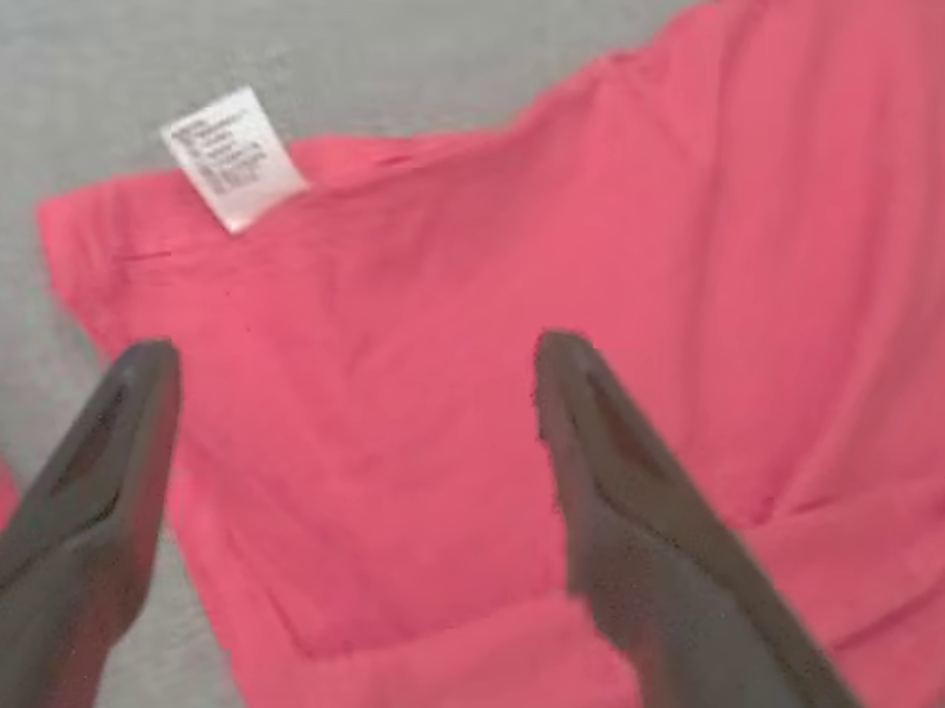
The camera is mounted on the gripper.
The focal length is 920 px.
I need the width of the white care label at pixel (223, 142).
approx. 2.5 centimeters

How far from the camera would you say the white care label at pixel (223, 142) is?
approx. 23.3 centimeters

